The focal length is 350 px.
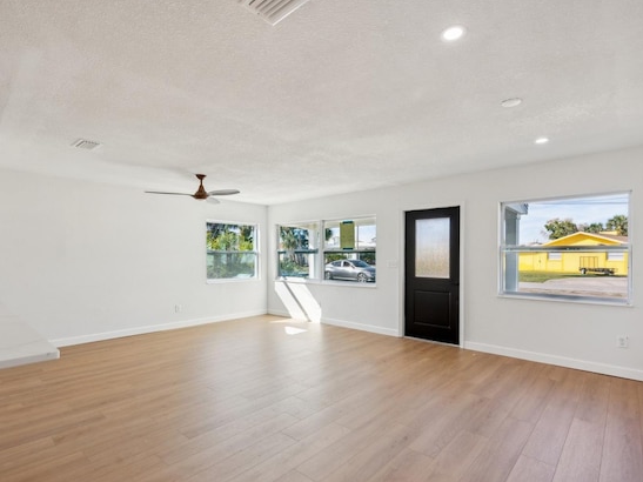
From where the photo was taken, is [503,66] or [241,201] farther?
[241,201]

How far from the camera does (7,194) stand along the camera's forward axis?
4.67m

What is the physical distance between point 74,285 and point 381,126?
497 centimetres

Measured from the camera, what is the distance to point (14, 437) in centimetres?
254

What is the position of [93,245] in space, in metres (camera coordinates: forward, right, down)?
(5.39, -3.51, 0.07)

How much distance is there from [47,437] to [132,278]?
352cm

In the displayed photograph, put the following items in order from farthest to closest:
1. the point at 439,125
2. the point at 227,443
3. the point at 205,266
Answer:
the point at 205,266, the point at 439,125, the point at 227,443

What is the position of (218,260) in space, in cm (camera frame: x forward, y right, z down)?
(705, -208, 39)

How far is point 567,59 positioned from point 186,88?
2.38 m

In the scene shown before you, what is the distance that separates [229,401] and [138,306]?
11.5 ft

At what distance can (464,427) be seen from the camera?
8.84ft

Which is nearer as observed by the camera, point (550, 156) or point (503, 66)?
point (503, 66)

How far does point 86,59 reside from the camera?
80.7 inches

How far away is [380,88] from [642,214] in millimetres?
3289

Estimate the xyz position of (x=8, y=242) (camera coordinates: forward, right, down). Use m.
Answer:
(4.66, -4.17, 0.03)

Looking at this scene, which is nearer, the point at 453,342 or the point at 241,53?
the point at 241,53

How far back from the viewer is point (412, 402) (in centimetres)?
314

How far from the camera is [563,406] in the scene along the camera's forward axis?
3075mm

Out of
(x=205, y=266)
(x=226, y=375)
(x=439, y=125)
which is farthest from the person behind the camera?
(x=205, y=266)

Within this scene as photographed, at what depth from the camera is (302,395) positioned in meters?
3.30

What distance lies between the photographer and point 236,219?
731cm

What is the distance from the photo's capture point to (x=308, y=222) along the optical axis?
7140 millimetres

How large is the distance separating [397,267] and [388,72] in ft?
12.8
